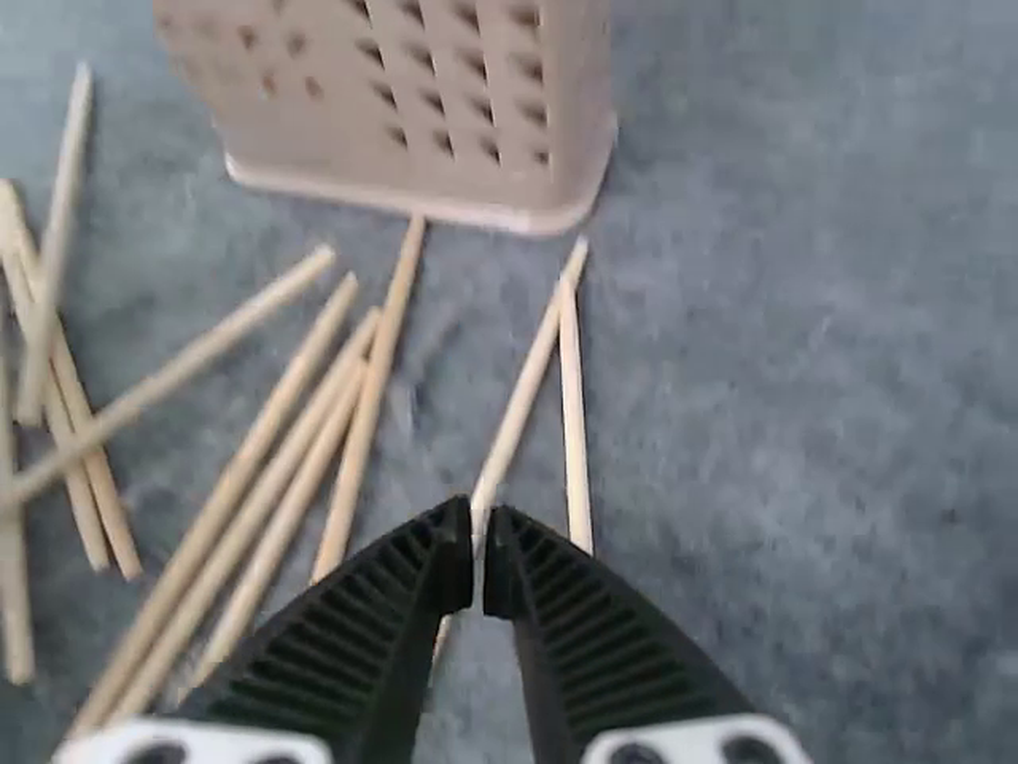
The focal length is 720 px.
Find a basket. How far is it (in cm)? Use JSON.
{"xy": [398, 94], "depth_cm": 21.9}
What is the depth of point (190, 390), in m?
0.228
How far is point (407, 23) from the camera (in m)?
0.196
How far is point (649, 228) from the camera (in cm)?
24.6
